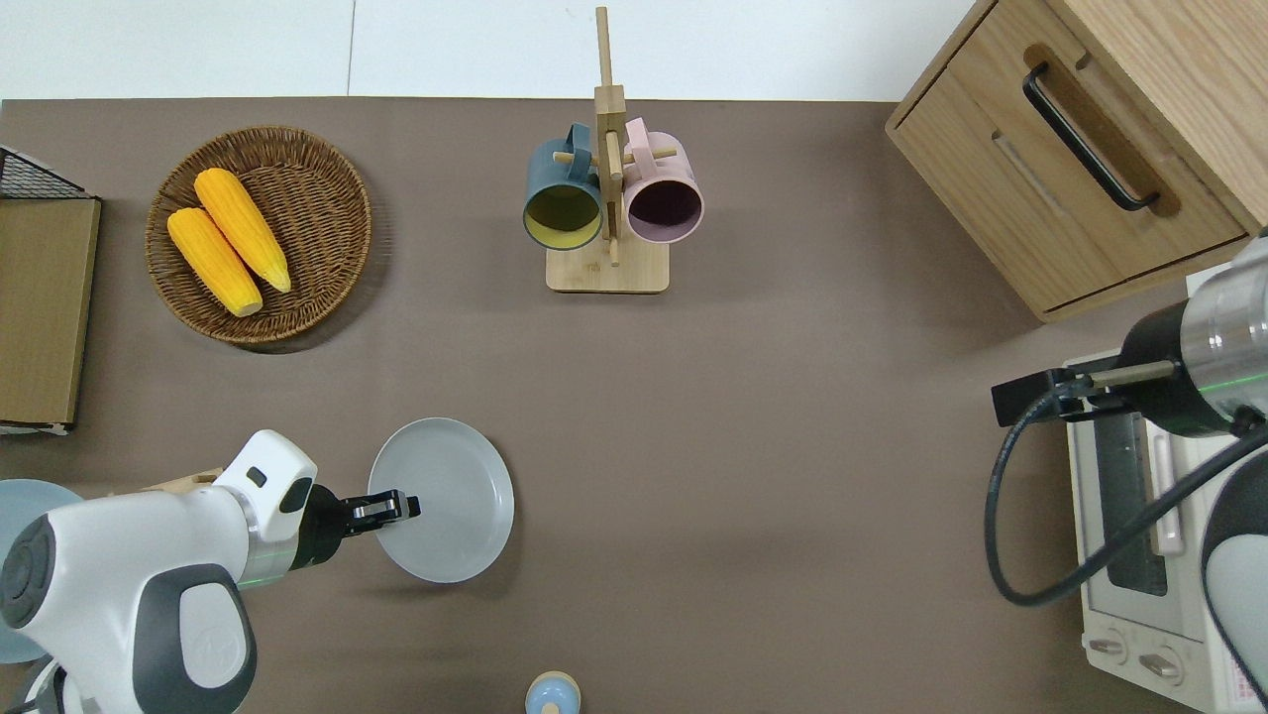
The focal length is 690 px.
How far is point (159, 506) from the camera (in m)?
0.497
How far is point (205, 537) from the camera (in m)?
0.513
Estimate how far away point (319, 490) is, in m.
0.632
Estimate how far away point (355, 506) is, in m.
0.650
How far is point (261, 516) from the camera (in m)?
0.552
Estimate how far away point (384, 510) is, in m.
0.660
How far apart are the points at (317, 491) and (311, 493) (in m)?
0.007
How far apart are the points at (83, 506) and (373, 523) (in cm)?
26.2
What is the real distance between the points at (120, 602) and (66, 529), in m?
0.058
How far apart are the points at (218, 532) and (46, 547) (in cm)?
10.5
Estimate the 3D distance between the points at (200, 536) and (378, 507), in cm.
16.9
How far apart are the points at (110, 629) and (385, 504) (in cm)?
24.1
